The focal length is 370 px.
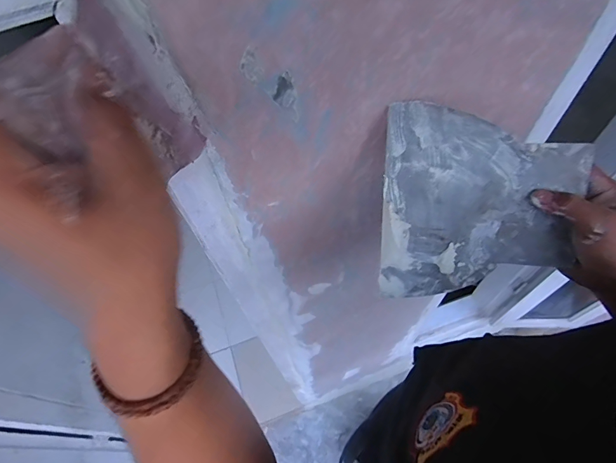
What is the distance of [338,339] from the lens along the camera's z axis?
39.60 inches

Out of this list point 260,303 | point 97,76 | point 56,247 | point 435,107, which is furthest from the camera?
point 260,303

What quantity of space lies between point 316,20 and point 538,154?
23.8 centimetres

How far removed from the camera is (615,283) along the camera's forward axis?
1.111 ft

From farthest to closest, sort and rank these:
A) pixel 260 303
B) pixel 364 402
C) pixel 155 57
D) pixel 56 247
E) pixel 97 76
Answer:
1. pixel 364 402
2. pixel 260 303
3. pixel 155 57
4. pixel 97 76
5. pixel 56 247

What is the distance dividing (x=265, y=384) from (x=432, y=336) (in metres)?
0.840

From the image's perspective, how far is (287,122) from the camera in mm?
327

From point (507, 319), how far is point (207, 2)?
1547mm

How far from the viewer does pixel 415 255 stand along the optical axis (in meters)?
0.374

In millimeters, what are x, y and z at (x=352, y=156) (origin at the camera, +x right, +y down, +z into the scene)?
(47, -81, 396)

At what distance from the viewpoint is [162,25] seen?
230mm

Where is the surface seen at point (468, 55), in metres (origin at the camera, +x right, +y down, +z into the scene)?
(0.149, -0.162, 0.342)

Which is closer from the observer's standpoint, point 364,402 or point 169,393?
point 169,393

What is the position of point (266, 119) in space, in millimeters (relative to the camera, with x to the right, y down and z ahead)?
(-35, -96, 316)

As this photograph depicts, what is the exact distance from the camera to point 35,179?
5.27 inches

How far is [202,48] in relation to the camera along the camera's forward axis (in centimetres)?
24.9

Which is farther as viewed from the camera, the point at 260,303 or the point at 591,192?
the point at 260,303

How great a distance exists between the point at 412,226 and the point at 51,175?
307 millimetres

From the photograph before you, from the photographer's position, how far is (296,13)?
25.0cm

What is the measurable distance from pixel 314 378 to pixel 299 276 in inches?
31.82

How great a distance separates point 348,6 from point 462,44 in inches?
5.03

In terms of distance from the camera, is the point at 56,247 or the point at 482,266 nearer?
the point at 56,247

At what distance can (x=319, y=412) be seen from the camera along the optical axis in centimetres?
175.9
